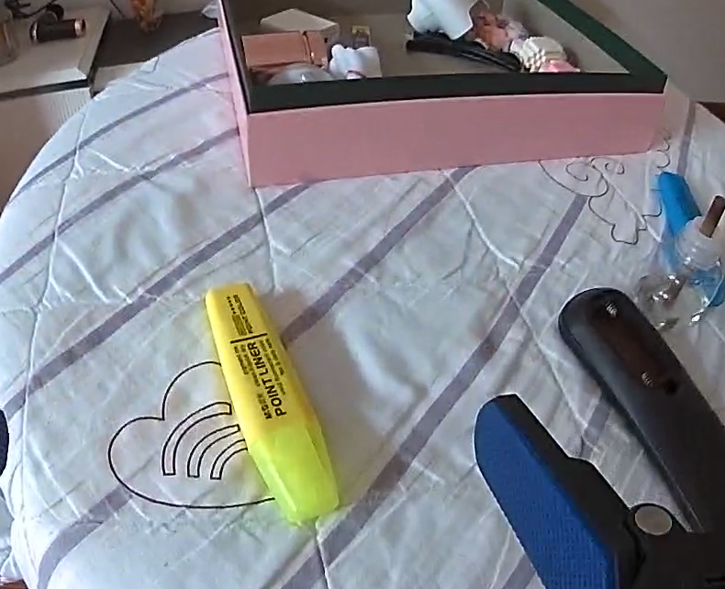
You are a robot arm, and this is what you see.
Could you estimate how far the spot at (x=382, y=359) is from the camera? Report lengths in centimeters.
Looks like 22.9 cm.
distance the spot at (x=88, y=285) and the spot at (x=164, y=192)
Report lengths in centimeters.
Around 7.2 cm, point to point.
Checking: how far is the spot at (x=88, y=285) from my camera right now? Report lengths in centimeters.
23.5 cm.
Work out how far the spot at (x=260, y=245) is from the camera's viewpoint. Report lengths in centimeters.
Somewhere near 26.6 cm.
